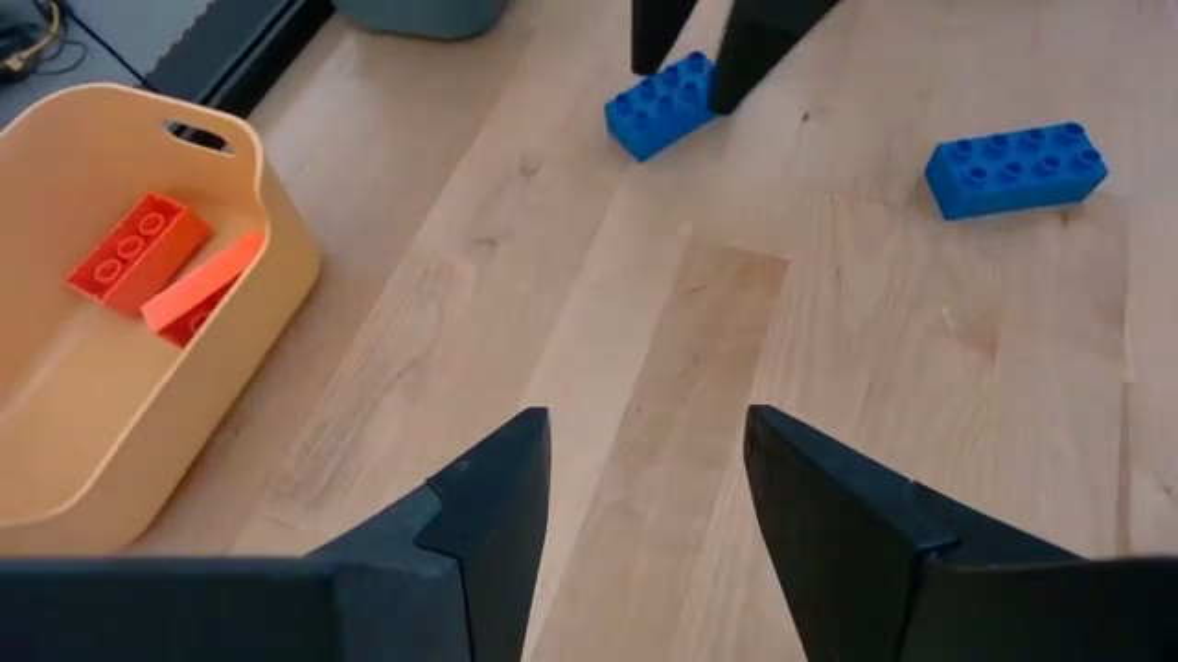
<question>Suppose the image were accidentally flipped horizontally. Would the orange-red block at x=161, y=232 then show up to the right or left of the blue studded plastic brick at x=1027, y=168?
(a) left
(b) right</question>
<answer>b</answer>
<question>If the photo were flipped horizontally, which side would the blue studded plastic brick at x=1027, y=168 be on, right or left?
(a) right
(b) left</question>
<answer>b</answer>
